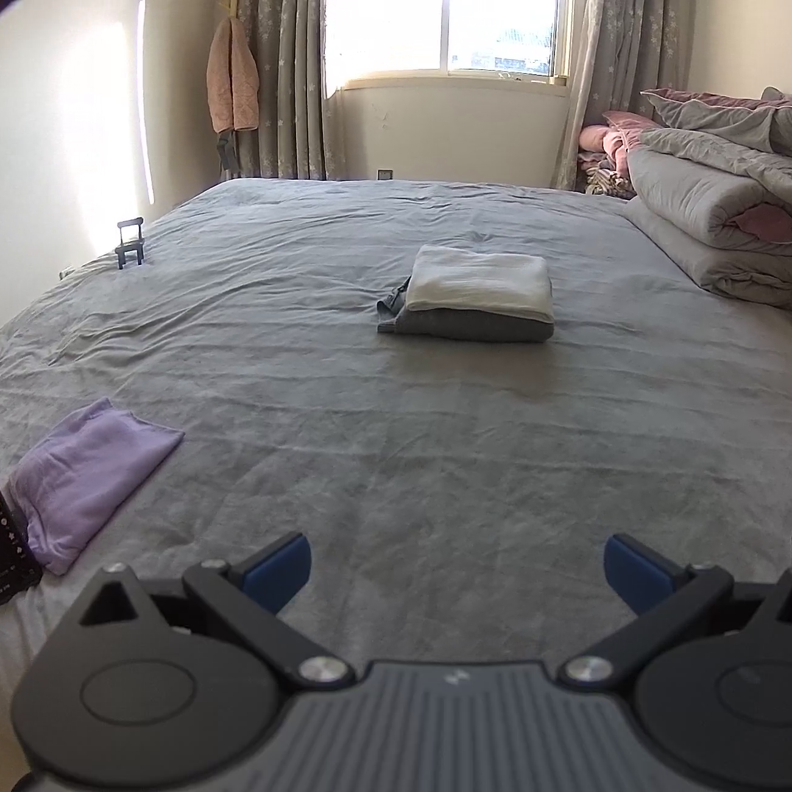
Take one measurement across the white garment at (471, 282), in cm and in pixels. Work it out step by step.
Real span ≈ 18.1 cm
Opposite edges: (411, 277), (551, 290)
Apparent span = √((551 − 411)² + (290 − 277)²) = 141 px
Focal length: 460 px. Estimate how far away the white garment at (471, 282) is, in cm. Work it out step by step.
Distance = focal length × real span ÷ apparent span = 460 × 18.1 ÷ 141 = 59.0 cm
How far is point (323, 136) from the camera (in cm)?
209.7
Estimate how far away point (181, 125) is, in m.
1.722
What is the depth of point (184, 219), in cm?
111.2
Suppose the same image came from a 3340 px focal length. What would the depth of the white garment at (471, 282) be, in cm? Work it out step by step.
Distance = focal length × real span ÷ apparent span = 3340 × 18.1 ÷ 141 = 428.8 cm
